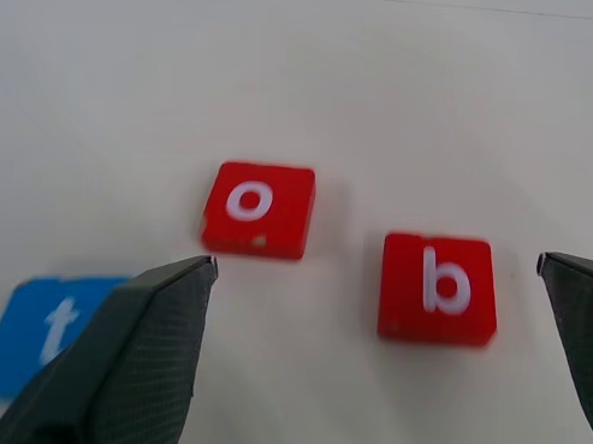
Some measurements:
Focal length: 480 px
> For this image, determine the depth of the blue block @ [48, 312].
Around 0.123 meters.
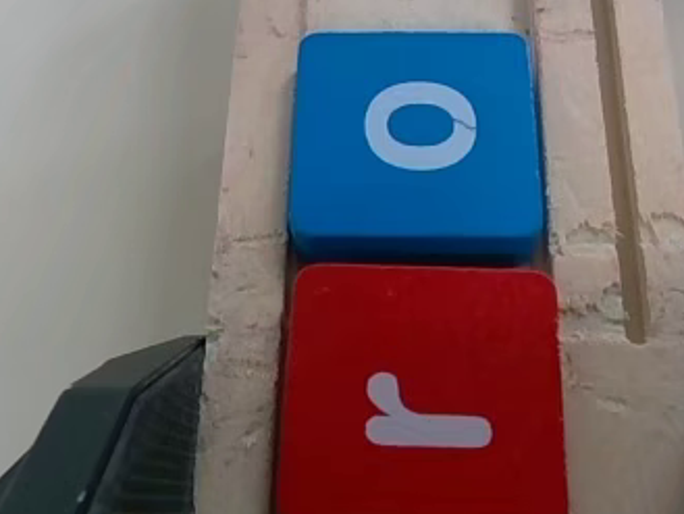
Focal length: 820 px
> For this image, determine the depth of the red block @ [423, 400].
Around 0.088 meters.
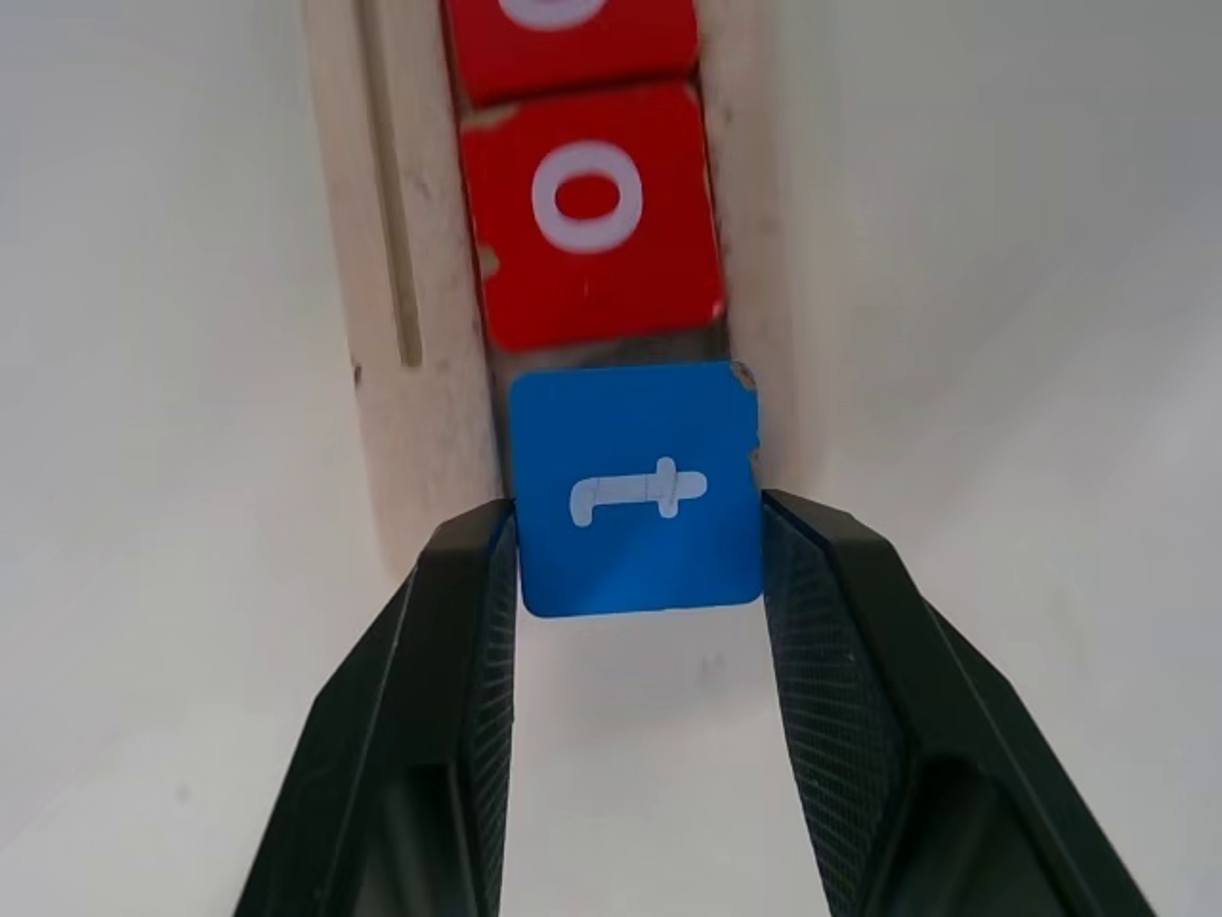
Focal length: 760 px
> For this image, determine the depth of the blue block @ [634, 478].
Around 0.094 meters.
